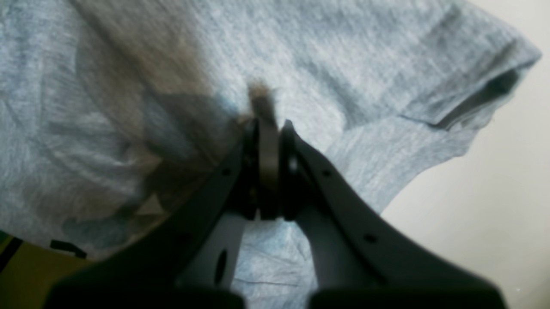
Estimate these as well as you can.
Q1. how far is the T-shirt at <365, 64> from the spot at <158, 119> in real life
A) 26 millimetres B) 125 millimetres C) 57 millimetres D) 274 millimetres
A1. B

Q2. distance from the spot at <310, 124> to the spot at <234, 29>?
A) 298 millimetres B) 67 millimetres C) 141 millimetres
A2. B

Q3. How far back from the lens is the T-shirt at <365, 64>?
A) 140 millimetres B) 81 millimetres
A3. A

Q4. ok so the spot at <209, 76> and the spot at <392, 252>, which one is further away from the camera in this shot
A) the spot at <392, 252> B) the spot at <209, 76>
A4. B

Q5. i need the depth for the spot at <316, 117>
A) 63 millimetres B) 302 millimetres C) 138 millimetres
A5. C

